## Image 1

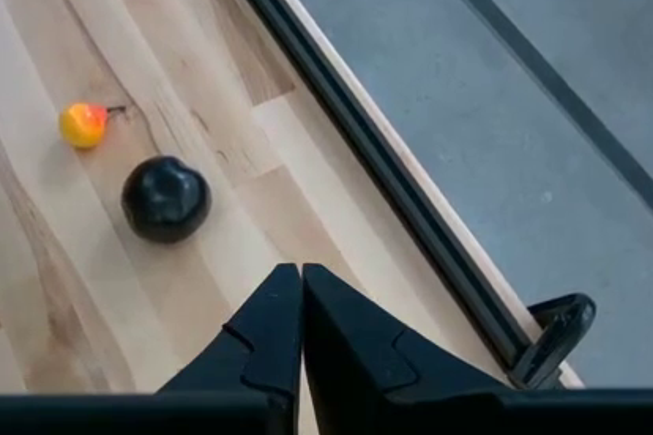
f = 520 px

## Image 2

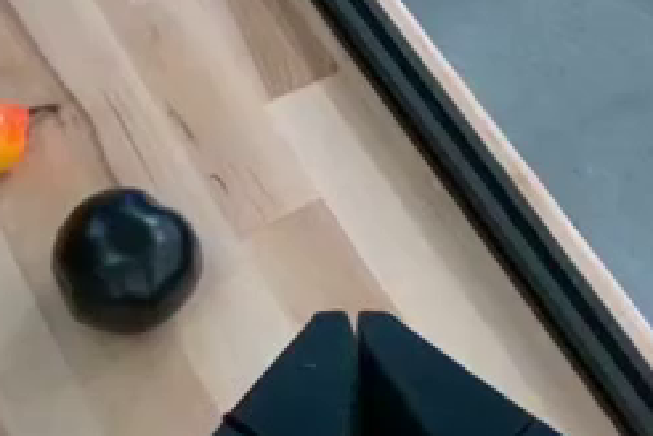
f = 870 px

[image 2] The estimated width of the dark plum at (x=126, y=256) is 56 millimetres.
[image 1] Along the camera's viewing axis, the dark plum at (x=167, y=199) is 323 millimetres out.
